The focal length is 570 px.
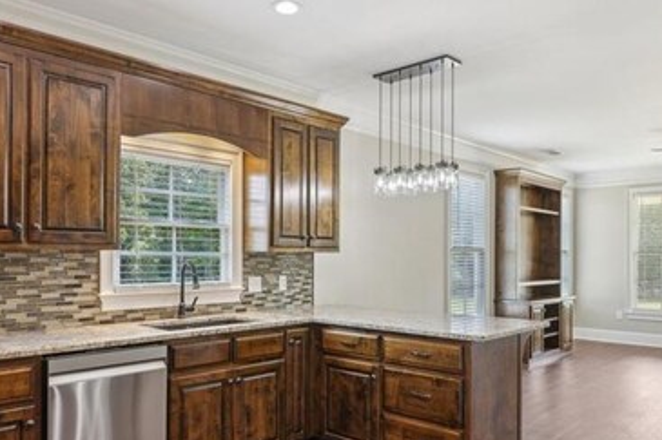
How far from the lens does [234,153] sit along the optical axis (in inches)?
164

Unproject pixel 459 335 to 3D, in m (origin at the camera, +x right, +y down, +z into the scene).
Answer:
(0.71, 0.64, 3.11)

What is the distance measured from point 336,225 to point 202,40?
1664 millimetres

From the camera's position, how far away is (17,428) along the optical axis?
8.26 ft

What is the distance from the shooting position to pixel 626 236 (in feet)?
28.3

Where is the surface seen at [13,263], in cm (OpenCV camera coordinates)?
(-170, 24, 305)

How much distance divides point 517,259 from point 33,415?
5977mm

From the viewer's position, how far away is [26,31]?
288 cm

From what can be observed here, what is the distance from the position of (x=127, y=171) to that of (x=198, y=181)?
524 mm

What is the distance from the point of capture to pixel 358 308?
4603 millimetres

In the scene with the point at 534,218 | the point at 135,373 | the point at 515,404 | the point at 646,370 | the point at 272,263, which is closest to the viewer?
the point at 135,373

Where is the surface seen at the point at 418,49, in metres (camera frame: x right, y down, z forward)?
(0.56, -1.09, 3.76)

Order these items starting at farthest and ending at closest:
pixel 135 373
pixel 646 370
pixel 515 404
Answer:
pixel 646 370
pixel 515 404
pixel 135 373

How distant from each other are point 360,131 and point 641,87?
7.57ft

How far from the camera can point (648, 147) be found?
6.95 meters

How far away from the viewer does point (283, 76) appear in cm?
437

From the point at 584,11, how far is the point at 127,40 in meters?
2.64

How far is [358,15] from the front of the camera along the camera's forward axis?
324 centimetres

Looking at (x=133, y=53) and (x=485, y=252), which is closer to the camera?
(x=133, y=53)

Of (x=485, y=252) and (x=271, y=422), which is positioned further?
(x=485, y=252)

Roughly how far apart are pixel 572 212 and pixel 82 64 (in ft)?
26.5

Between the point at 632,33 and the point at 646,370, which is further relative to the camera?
the point at 646,370

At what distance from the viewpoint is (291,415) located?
145 inches
